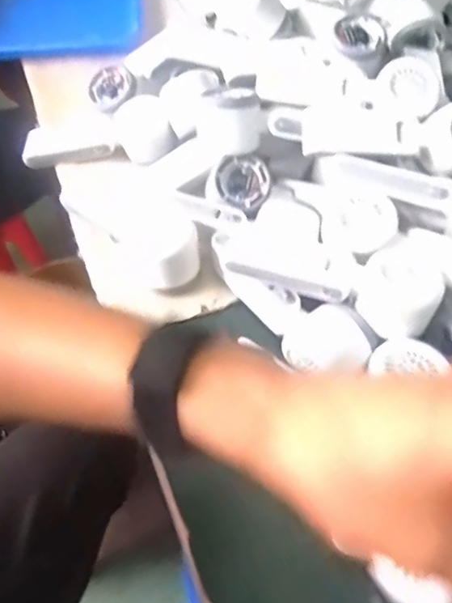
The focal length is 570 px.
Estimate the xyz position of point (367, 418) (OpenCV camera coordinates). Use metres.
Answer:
(0.053, 0.043, 0.226)

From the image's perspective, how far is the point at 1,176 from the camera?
0.999 meters

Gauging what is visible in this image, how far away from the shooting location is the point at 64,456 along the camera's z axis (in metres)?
0.613

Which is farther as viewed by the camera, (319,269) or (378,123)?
(378,123)

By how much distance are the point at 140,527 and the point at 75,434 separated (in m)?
0.541

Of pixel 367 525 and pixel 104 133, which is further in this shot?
pixel 104 133

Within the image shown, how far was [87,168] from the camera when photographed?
63.5 cm

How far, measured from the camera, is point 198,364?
0.248m

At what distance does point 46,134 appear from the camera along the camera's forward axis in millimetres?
627

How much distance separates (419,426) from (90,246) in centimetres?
40.3

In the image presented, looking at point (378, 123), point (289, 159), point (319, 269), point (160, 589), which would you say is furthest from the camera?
point (160, 589)

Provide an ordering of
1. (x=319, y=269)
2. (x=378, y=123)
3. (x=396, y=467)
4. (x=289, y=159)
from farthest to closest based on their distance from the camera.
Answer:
(x=289, y=159) → (x=378, y=123) → (x=319, y=269) → (x=396, y=467)

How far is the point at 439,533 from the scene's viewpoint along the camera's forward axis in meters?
0.215

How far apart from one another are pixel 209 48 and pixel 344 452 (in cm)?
56.4

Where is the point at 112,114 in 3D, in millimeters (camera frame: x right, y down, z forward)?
(-126, -209, 614)

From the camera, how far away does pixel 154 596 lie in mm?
1067

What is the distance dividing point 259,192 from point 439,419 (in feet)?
1.151

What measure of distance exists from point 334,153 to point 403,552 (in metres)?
0.361

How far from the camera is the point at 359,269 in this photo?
1.488ft

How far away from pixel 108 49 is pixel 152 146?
29.8 cm

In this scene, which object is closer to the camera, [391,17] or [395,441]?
[395,441]

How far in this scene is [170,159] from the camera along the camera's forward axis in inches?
23.02

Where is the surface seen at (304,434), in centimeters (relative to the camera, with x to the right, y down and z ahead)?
(3.0, 5.0, 22.9)
